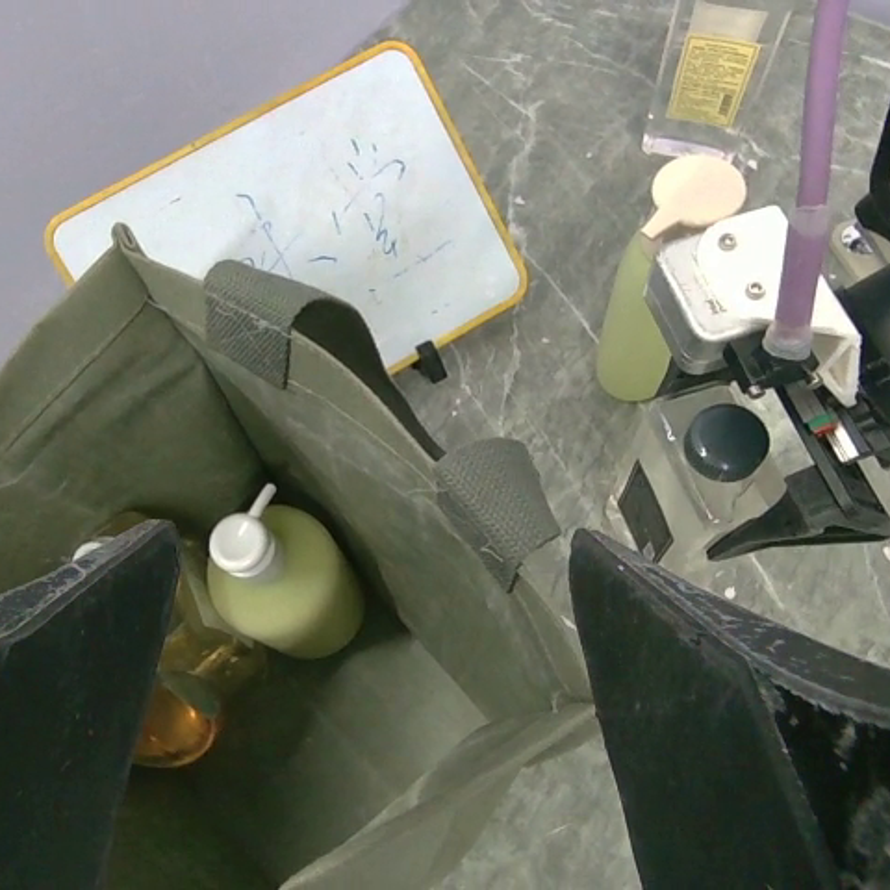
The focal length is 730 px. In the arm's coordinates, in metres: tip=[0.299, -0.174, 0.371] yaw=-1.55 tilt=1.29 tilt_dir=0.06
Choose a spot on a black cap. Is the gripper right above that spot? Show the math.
Black cap: at (727, 444)
Spot straight below the gripper: (463, 699)
Offset right in the picture ≈ 0.131 m
Offset up in the picture ≈ 0.093 m
Picture right, in the arm's axes = (cos(yaw), sin(yaw)) = (cos(-1.55), sin(-1.55)) = (0.021, -1.000)
Picture up, in the arm's axes = (-sin(yaw), cos(yaw)) = (1.000, 0.021)
Move = offset right × picture right + offset up × picture up = 0.131 × (0.021, -1.000) + 0.093 × (1.000, 0.021) = (0.096, -0.129) m
Target = tip + move = (0.299, -0.174) + (0.096, -0.129) = (0.395, -0.303) m
Distance to move = √(0.096² + (-0.129)²) = 0.161 m
Lined up (within 0.02 m)? 0.161 ≥ 0.02, so no
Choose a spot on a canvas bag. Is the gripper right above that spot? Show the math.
Canvas bag: at (167, 390)
Spot straight below the gripper: (463, 699)
Offset right in the picture ≈ -0.127 m
Offset up in the picture ≈ 0.126 m
Picture right, in the arm's axes = (cos(yaw), sin(yaw)) = (cos(-1.55), sin(-1.55)) = (0.021, -1.000)
Picture up, in the arm's axes = (-sin(yaw), cos(yaw)) = (1.000, 0.021)
Move = offset right × picture right + offset up × picture up = -0.127 × (0.021, -1.000) + 0.126 × (1.000, 0.021) = (0.123, 0.130) m
Target = tip + move = (0.299, -0.174) + (0.123, 0.130) = (0.422, -0.044) m
Distance to move = √(0.123² + 0.130²) = 0.179 m
Lined up (within 0.02 m)? 0.179 ≥ 0.02, so no
